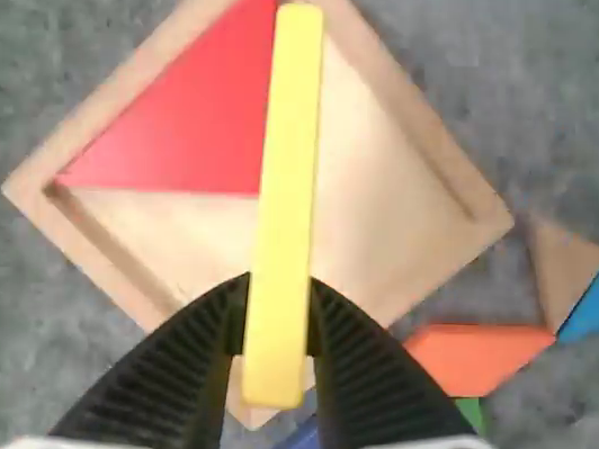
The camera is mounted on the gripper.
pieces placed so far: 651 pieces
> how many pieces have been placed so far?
651 pieces have been placed so far.
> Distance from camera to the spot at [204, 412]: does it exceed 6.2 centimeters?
Yes.
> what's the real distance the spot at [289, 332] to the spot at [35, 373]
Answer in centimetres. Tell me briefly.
Roughly 14.0 centimeters in a straight line.
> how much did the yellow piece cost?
can't tell from a photo
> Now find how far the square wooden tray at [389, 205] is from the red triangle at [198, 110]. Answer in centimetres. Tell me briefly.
My estimate is 7.3 centimeters.
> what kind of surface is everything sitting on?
it's all on a mottled grey surface.
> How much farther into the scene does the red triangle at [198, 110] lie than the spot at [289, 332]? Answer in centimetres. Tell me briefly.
6.2 centimeters farther.
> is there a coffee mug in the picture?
no, there's no coffee mug in view.
